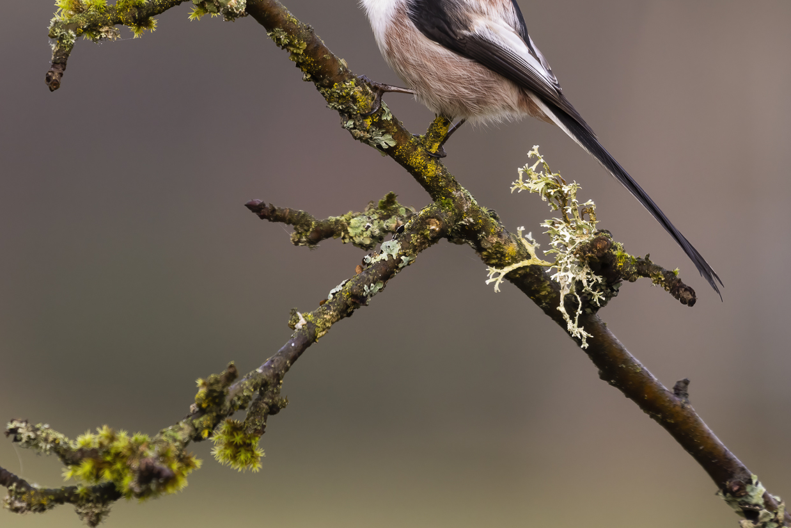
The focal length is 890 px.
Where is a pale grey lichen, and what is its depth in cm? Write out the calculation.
Location: (559, 240)
Edge pixels: (537, 145), (586, 347)
Apparent span = √((586 − 537)² + (347 − 145)²) = 208 px
Real span ≈ 5.1 cm
Depth = focal length × real span ÷ apparent span = 890 × 5.1 ÷ 208 = 21.8 cm
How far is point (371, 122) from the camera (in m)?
0.225
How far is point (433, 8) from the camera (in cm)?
28.2
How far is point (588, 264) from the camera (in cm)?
21.6
